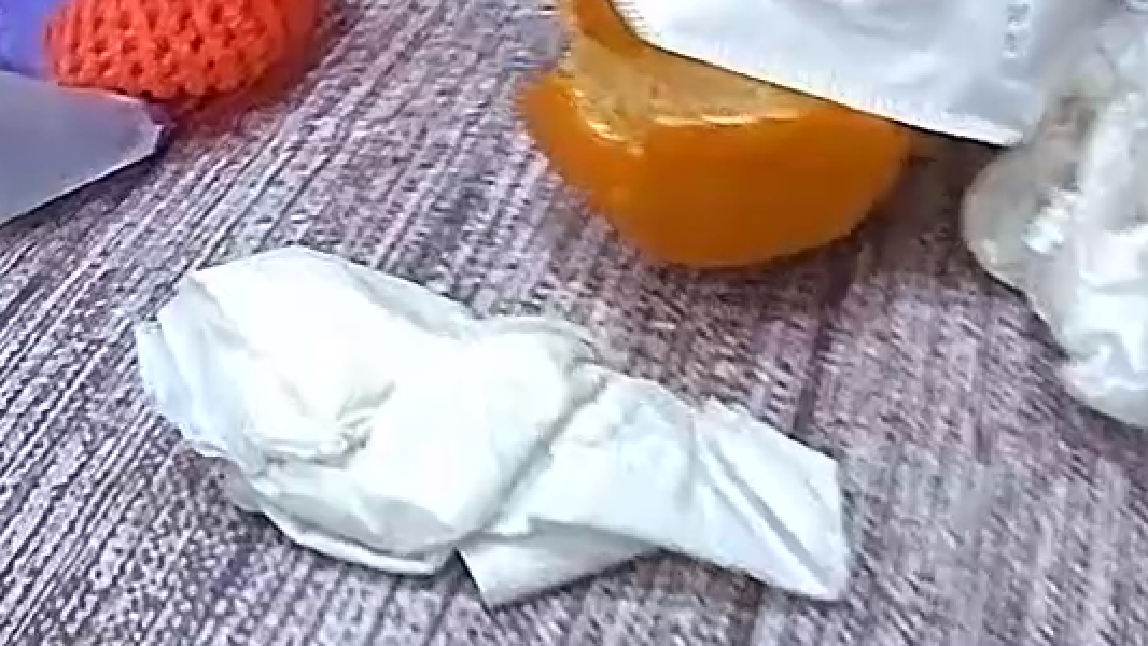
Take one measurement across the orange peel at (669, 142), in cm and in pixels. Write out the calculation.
Real span ≈ 3.5 cm
Edge pixels: (615, 234), (715, 66)
Span in pixels = √((715 - 615)² + (234 - 66)²) = 196 px
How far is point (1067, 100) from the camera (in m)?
0.216
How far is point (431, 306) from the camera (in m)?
0.213
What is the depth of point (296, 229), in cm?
28.6
